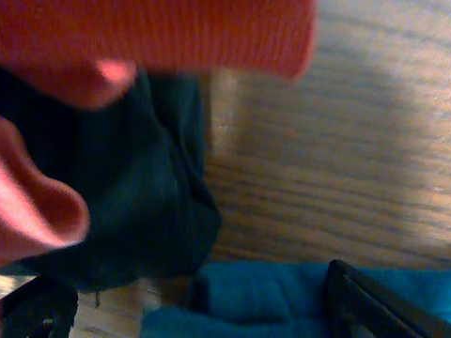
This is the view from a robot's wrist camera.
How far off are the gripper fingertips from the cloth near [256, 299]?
Roughly 22mm
